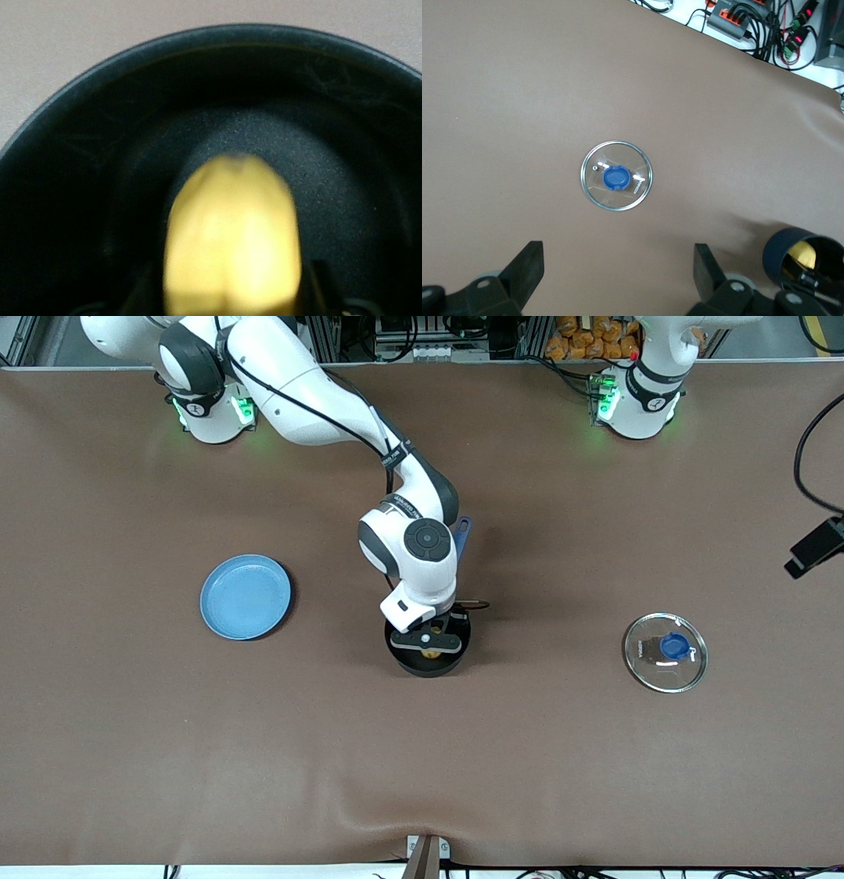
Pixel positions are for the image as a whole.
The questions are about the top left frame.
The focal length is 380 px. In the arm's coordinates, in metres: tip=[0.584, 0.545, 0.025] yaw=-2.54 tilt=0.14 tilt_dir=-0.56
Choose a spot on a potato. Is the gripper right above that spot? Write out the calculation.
Potato: at (230, 244)
Spot straight below the gripper: (231, 276)
Gap right in the image ≈ 0.004 m
Gap up in the image ≈ 0.023 m
Image right, in the arm's axes = (cos(yaw), sin(yaw)) = (cos(-2.54), sin(-2.54)) = (-0.824, -0.566)
Image up, in the arm's axes = (-sin(yaw), cos(yaw)) = (0.566, -0.824)
Move = gap right · image right + gap up · image up = 0.004 · (-0.824, -0.566) + 0.023 · (0.566, -0.824) = (0.010, -0.021) m
New position = tip + move = (0.584, 0.545) + (0.010, -0.021) = (0.594, 0.524) m
Length of the move = √(0.010² + (-0.021)²) = 0.023 m
Lined up (within 0.02 m)? 0.023 ≥ 0.02, so no
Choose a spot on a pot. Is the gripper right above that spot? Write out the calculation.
Pot: at (392, 147)
Spot straight below the gripper: (231, 276)
Gap right in the image ≈ 0.070 m
Gap up in the image ≈ 0.055 m
Image right, in the arm's axes = (cos(yaw), sin(yaw)) = (cos(-2.54), sin(-2.54)) = (-0.824, -0.566)
Image up, in the arm's axes = (-sin(yaw), cos(yaw)) = (0.566, -0.824)
Move = gap right · image right + gap up · image up = 0.070 · (-0.824, -0.566) + 0.055 · (0.566, -0.824) = (-0.027, -0.085) m
New position = tip + move = (0.584, 0.545) + (-0.027, -0.085) = (0.557, 0.460) m
Length of the move = √((-0.027)² + (-0.085)²) = 0.089 m
Lined up (within 0.02 m)? 0.089 ≥ 0.02, so no
